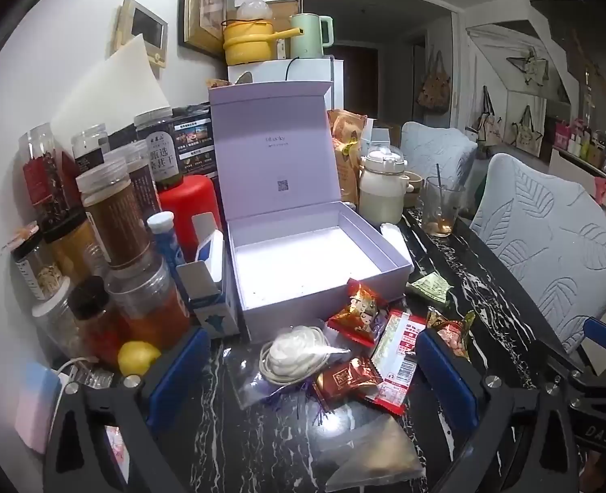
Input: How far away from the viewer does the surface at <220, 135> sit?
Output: It's roughly 397 millimetres from the lens.
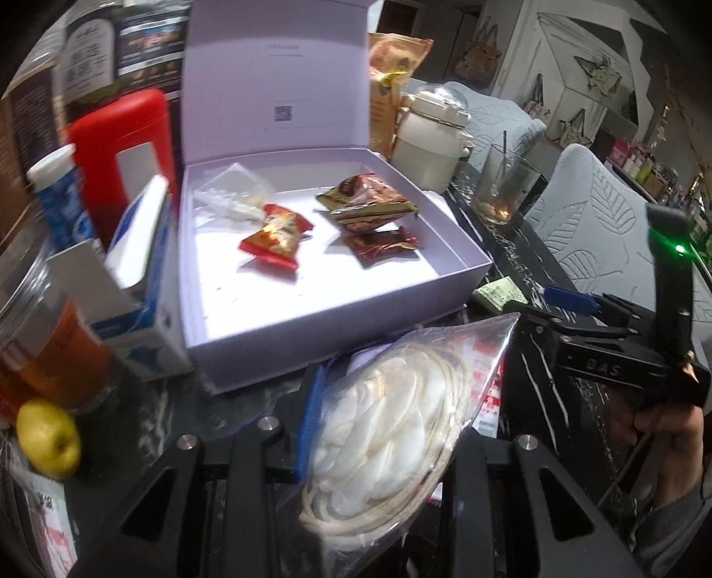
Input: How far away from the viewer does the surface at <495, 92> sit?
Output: It's roughly 1278 millimetres from the lens.
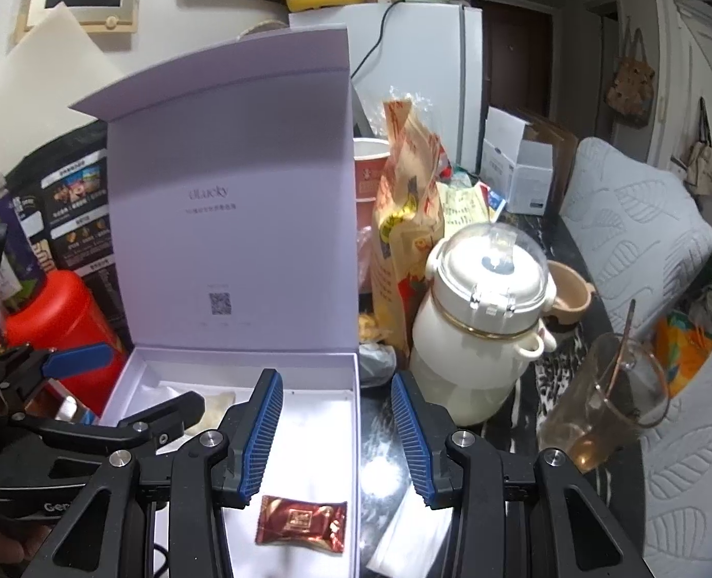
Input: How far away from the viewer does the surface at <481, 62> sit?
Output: It's roughly 594 millimetres from the lens.
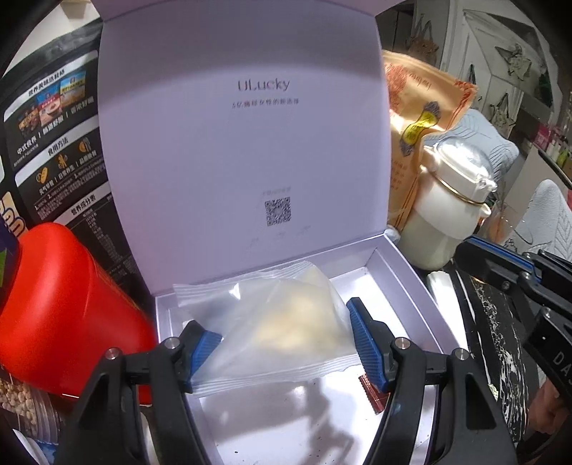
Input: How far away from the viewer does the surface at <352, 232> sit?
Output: It's roughly 191 millimetres from the lens.
